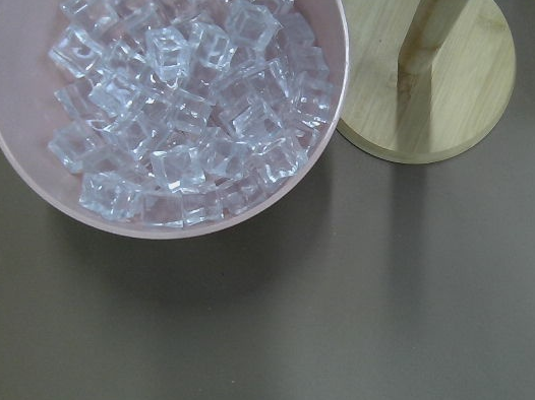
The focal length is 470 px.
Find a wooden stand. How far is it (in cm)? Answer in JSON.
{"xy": [431, 80], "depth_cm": 34.5}
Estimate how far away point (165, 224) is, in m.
0.272
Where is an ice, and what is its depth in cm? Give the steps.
Position in the image: (167, 48)
Edges: (164, 27), (172, 79)
Apparent span = sqrt((172 - 164)**2 + (79 - 27)**2) = 53 px
Actual span ~ 3.2 cm
Distance = focal length * actual span / apparent span = 470 * 3.2 / 53 = 28.4 cm
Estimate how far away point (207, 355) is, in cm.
33.5
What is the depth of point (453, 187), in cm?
34.9
